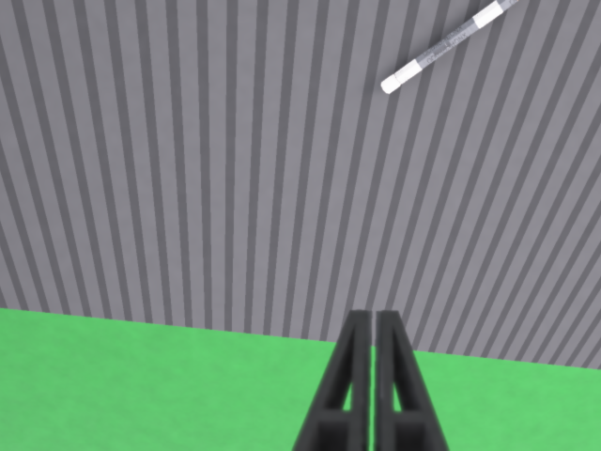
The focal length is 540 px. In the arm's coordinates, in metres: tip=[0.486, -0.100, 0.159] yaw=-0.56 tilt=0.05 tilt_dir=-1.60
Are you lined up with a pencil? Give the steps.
Pencil: at (446, 43)
Where the gripper would land: (370, 19)
Gap right in the image ~ 0.043 m
Gap up in the image ~ -0.011 m
Image right, in the arm's axes = (cos(yaw), sin(yaw)) = (cos(-0.56), sin(-0.56)) = (0.847, -0.531)
Image up, in the arm's axes = (-sin(yaw), cos(yaw)) = (0.531, 0.847)
Move = gap right * image right + gap up * image up = 0.043 * (0.847, -0.531) + (-0.011) * (0.531, 0.847) = (0.031, -0.032) m
Goal = tip + move = (0.486, -0.100) + (0.031, -0.032) = (0.517, -0.132) m
Distance to move = sqrt(0.031**2 + (-0.032)**2) = 0.045 m
Lined up (within 0.02 m)? 0.045 >= 0.02, so no
